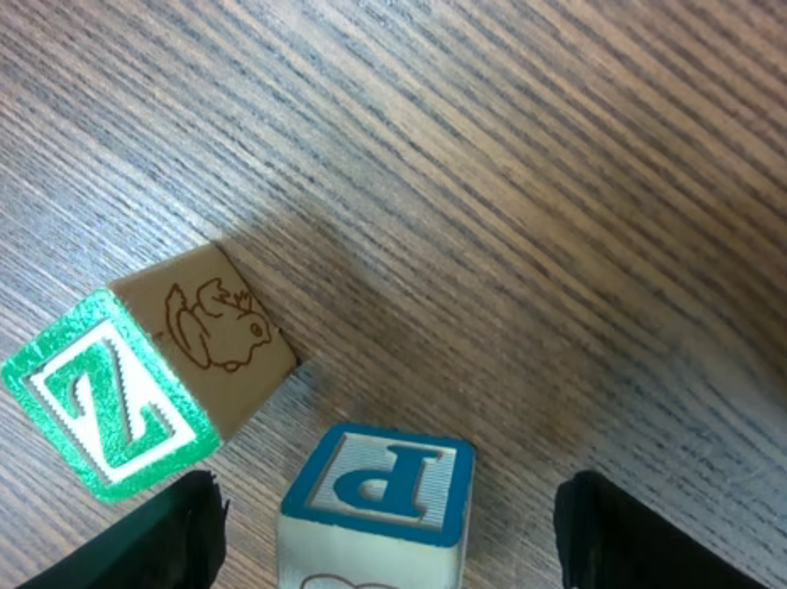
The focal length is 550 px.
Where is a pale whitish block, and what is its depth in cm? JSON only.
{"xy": [373, 522], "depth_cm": 8.4}
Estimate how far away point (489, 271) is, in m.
0.096
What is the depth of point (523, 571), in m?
0.115
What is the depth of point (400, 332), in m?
0.104
